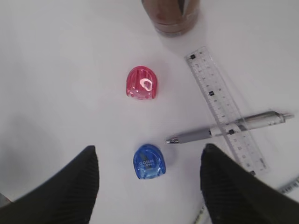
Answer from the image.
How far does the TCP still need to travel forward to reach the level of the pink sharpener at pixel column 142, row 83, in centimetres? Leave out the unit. 16.4
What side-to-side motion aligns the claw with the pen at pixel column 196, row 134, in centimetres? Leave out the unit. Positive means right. +6.1
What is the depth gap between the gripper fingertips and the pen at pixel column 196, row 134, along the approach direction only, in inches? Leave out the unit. 5.3
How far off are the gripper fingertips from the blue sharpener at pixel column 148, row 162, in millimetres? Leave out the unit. 165
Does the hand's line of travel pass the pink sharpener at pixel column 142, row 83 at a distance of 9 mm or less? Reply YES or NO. NO
